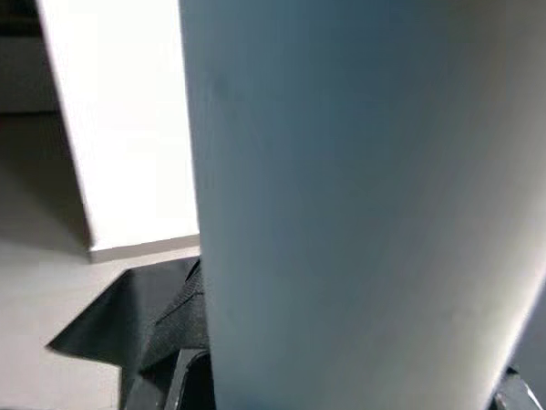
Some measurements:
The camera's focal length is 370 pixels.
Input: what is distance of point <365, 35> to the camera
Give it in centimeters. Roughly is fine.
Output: about 3 cm
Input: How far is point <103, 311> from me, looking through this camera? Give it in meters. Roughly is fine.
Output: about 0.44 m
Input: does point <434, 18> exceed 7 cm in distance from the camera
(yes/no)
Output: no
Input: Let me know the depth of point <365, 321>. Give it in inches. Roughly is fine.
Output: about 2 in
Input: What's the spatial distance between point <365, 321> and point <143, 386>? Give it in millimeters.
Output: about 39 mm
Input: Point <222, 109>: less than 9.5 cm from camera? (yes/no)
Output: yes
